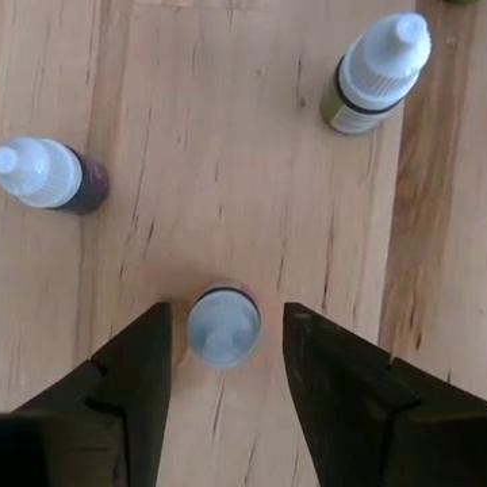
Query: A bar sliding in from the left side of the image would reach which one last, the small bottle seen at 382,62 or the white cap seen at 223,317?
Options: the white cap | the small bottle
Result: the small bottle
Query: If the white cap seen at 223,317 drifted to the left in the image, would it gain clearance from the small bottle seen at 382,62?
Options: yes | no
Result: yes
